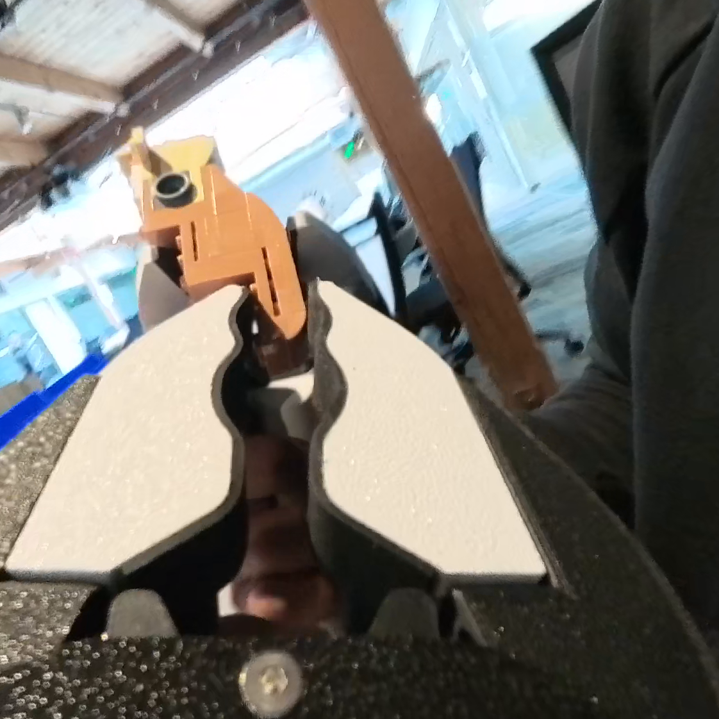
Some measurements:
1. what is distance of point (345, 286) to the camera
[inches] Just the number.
6.3
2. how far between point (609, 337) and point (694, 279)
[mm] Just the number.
145
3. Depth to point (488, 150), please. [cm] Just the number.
490.6
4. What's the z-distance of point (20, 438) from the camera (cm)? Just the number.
7.4
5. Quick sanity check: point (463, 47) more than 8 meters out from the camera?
no
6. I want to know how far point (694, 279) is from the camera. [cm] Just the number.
20.1
